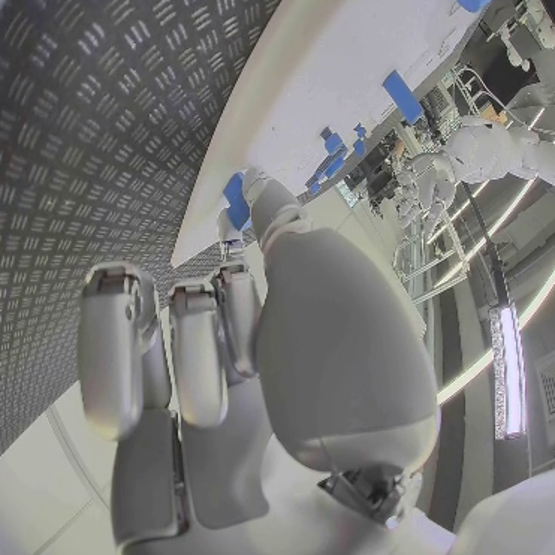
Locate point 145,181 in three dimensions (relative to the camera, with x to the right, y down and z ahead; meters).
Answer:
(-0.061, -0.034, 0.078)

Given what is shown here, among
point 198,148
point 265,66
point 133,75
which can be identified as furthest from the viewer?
point 198,148

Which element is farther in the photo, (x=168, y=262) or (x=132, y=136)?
(x=168, y=262)

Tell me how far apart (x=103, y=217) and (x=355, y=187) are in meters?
2.192

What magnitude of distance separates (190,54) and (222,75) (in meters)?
0.018

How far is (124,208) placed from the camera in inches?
3.14

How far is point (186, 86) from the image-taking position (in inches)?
2.17

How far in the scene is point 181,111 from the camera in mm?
63

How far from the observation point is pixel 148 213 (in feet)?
0.322

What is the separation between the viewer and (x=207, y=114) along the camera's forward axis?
74 mm

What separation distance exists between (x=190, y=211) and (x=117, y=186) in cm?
5.7

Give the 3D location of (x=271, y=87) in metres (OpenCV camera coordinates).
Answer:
(-0.003, -0.060, 0.067)

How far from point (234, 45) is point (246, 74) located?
0.012m

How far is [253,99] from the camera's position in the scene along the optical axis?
2.79 inches

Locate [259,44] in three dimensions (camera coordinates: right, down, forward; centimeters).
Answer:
(-0.8, -7.1, 5.7)

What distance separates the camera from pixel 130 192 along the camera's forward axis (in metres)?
0.075

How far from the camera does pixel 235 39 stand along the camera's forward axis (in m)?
0.051

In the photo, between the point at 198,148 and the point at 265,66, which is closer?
the point at 265,66

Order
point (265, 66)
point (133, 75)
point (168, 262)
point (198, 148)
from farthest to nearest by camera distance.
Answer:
point (168, 262)
point (198, 148)
point (265, 66)
point (133, 75)

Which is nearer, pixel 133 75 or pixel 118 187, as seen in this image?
pixel 133 75

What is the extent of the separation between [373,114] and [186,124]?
256 millimetres

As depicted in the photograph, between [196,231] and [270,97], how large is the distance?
0.109m

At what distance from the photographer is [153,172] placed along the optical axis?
0.078 meters
